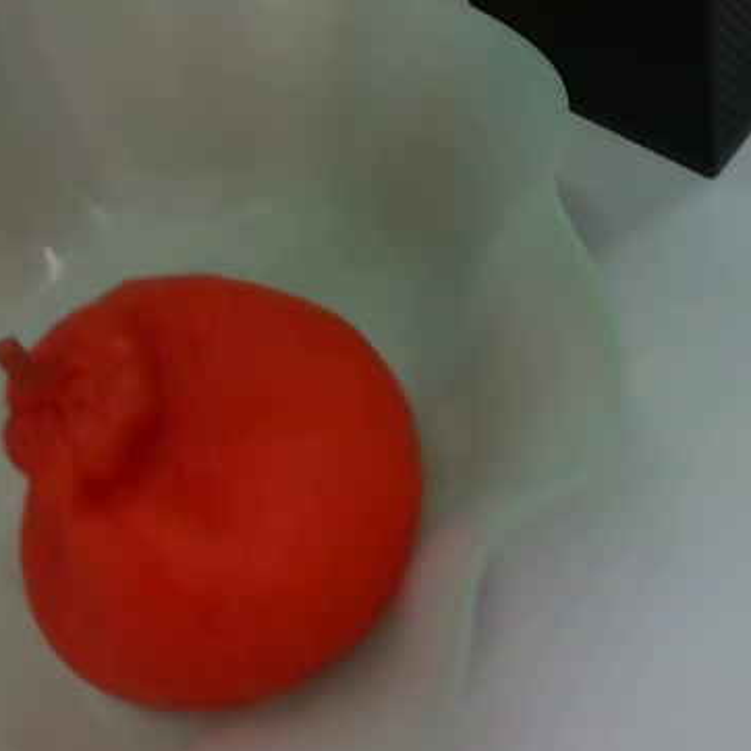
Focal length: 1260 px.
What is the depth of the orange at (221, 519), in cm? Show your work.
Actual span: about 8.2 cm
Edges: (190, 276), (245, 704)
Span in pixels = sqrt((245 - 190)^2 + (704 - 276)^2) = 432 px
Depth = focal length * actual span / span in pixels = 1260 * 8.2 / 432 = 23.9 cm
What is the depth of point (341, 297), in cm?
30.1
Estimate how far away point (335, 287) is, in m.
0.303
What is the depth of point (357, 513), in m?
0.231
